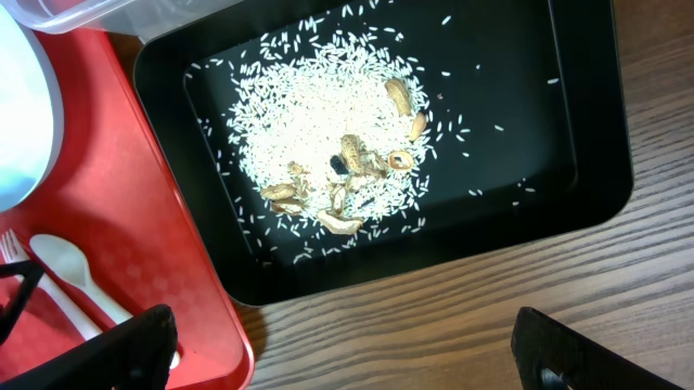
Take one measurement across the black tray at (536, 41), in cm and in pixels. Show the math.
True size ~ 27.2 cm
Opposite edges: (172, 171), (618, 71)
Size in the image = sqrt((618 - 172)**2 + (171 - 71)**2) = 457 px
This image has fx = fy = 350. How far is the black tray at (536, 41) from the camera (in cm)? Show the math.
Depth = focal length * true size / size in the image = 350 * 27.2 / 457 = 20.8 cm
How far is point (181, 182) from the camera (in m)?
0.23
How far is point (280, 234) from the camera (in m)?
0.27
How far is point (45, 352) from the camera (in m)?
0.33
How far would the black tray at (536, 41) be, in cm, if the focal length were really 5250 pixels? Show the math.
Depth = focal length * true size / size in the image = 5250 * 27.2 / 457 = 312.5 cm
